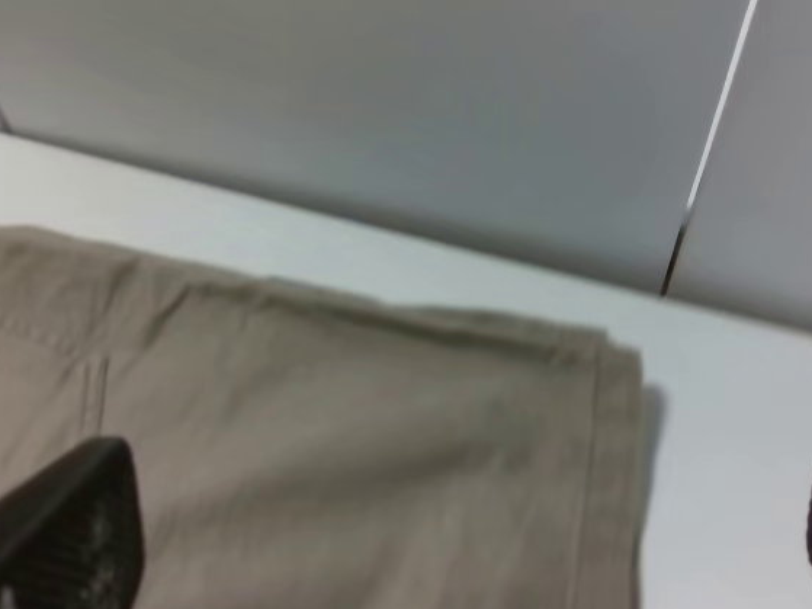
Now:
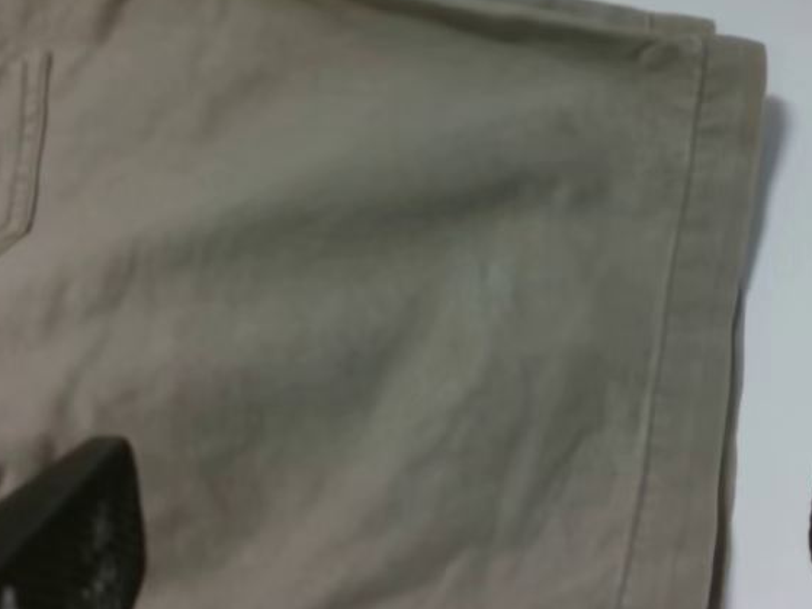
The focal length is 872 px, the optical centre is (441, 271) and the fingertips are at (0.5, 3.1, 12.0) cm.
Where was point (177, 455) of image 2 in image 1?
out of view
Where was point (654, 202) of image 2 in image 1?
[566, 466]
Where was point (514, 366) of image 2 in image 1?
[463, 597]
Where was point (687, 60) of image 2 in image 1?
[585, 363]
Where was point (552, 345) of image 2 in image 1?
[492, 579]
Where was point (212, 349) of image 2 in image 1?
[231, 589]
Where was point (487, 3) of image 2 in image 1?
[440, 320]
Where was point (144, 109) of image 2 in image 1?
[180, 400]
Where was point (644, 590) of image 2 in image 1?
out of view
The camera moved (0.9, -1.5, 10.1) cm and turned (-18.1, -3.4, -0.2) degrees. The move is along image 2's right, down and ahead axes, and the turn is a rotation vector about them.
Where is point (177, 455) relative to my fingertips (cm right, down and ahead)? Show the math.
Same point in image 1: out of view, so can't triangulate
Depth by eye ~ 24.9 cm
Right of the camera = (x - centre x) * depth / focal length = (177 - 441) * 24.9 / 872 = -7.5 cm
Down from the camera = (y - centre y) * depth / focal length = (455 - 271) * 24.9 / 872 = 5.3 cm
Offset = (right, down, depth) - fingertips = (-7.5, 5.3, 24.9) - (0.5, 3.1, 12.0) = (-8.0, 2.2, 12.9) cm
If I closed now, would that point be between the fingertips? no
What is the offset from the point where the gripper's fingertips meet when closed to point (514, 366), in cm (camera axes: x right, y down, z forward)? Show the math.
Same point in image 1: (463, 597)
Lens distortion: too large to triangulate
Depth by eye ~ 26.1 cm
Right of the camera = (x - centre x) * depth / focal length = (514 - 441) * 26.1 / 872 = 2.2 cm
Down from the camera = (y - centre y) * depth / focal length = (366 - 271) * 26.1 / 872 = 2.8 cm
Offset = (right, down, depth) - fingertips = (2.2, 2.8, 26.1) - (0.5, 3.1, 12.0) = (1.7, -0.3, 14.1) cm
If I closed now, would that point be between the fingertips? no
